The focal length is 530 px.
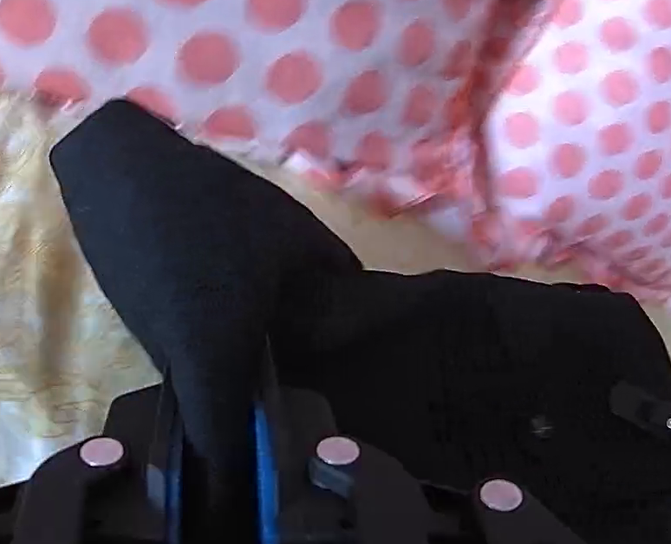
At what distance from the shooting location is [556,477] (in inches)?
6.48

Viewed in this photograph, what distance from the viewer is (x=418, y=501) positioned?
0.075 metres

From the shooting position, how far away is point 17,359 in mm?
155

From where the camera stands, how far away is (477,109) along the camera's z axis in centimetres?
39.2

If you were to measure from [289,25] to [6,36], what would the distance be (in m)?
0.136

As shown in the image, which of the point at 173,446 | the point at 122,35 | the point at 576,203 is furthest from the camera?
the point at 576,203

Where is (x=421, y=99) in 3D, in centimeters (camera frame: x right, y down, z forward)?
(5.5, -10.2, 30.7)

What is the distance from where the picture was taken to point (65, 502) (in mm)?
64

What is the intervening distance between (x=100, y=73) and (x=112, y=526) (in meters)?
0.217

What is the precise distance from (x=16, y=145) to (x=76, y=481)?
0.193 meters

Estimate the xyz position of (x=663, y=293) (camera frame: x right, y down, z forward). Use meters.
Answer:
(0.394, 0.035, 0.547)

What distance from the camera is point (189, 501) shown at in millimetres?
92

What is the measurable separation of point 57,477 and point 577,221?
1.406 ft

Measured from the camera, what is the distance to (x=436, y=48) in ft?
0.954

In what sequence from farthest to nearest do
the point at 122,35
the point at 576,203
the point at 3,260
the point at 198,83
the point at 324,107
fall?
the point at 576,203 > the point at 324,107 > the point at 198,83 > the point at 122,35 > the point at 3,260

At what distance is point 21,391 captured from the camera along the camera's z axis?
0.150 m

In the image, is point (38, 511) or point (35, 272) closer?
point (38, 511)

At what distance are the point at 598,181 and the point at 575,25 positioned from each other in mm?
121

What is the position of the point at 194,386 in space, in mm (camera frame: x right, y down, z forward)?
(-26, 23, 99)

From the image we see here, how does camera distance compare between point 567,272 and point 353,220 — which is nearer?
point 353,220

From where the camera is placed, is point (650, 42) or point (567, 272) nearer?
point (650, 42)

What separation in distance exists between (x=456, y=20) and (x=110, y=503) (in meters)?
0.304

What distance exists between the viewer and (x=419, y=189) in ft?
1.069
